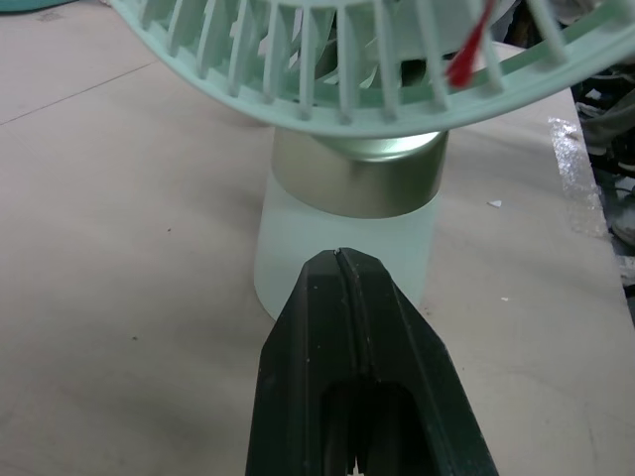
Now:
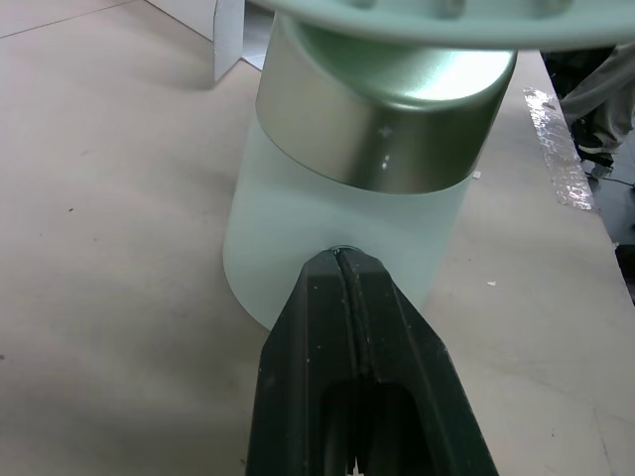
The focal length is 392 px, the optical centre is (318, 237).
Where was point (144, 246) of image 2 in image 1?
[224, 260]
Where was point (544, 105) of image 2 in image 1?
[567, 136]
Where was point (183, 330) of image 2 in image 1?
[257, 325]
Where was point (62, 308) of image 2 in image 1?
[170, 305]
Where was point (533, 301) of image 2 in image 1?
[538, 315]
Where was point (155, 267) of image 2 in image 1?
[233, 276]
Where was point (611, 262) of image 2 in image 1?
[615, 284]
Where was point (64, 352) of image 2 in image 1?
[175, 336]
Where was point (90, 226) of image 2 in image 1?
[184, 243]
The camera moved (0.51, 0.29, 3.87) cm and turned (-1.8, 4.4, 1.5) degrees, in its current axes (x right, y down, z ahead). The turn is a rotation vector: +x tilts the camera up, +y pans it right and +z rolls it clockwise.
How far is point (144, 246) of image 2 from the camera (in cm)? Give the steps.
In image 1: (224, 260)
Lens distortion: small
Without the rotation = (224, 260) rotated by (1.8, -4.4, -1.5) degrees = (192, 251)
Shift in x = 192 - 144 = 48 px
Pixels from centre = 192 - 318 = -126 px
Depth = (focal length * move right - pixels from centre * move ahead) / shift = (392 * 0.51 - (-126) * 3.87) / 48 = (199.92 - (-487.62)) / 48 = 687.54 / 48 = 14.3 cm
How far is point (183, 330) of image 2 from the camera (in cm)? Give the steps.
In image 1: (257, 325)
Lens distortion: small
Without the rotation = (257, 325) rotated by (1.8, -4.4, -1.5) degrees = (228, 315)
Shift in x = 228 - 183 = 45 px
Pixels from centre = 228 - 318 = -90 px
Depth = (focal length * move right - pixels from centre * move ahead) / shift = (392 * 0.51 - (-90) * 3.87) / 45 = (199.92 - (-348.3)) / 45 = 548.22 / 45 = 12.2 cm
